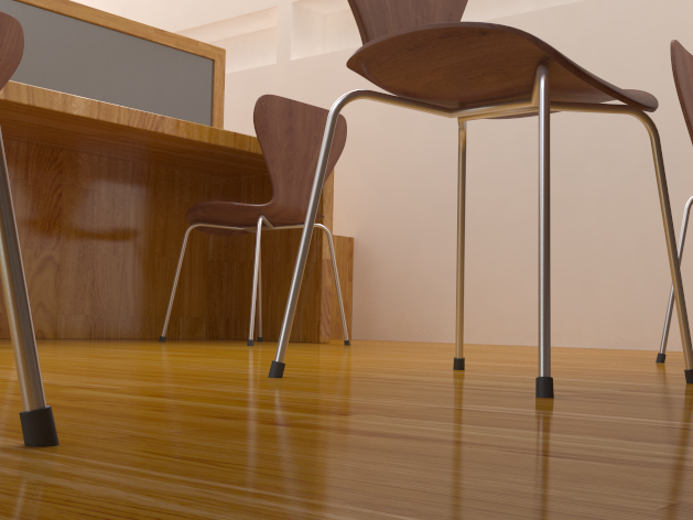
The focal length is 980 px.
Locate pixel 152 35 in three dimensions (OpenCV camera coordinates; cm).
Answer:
(-63, -73, 321)

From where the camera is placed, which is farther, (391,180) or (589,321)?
(391,180)

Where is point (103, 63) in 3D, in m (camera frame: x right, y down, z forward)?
(-0.76, -0.61, 3.06)

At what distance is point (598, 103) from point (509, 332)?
7.51 feet

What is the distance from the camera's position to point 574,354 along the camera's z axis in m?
2.53

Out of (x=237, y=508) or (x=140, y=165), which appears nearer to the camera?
(x=237, y=508)

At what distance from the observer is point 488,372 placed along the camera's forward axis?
1.42m

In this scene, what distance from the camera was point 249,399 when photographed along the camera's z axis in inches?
33.4

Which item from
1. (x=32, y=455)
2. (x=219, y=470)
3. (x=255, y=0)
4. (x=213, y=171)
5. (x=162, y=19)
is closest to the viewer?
(x=219, y=470)

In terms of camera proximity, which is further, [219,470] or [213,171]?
[213,171]

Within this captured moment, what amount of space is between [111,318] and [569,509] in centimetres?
276

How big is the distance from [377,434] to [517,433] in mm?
94

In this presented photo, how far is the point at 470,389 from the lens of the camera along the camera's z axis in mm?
1046

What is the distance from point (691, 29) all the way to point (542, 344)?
2.53m

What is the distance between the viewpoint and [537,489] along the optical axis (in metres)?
0.41

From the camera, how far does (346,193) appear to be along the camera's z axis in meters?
4.05

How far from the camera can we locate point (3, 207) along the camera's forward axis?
513 mm

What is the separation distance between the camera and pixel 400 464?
478 millimetres

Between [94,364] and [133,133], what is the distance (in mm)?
1314

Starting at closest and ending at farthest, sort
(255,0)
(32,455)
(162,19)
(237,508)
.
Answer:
(237,508), (32,455), (255,0), (162,19)

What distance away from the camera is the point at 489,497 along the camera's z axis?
15.4 inches

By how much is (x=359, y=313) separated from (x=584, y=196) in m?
1.06

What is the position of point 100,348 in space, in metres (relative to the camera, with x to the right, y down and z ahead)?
(-0.53, 0.19, 2.09)
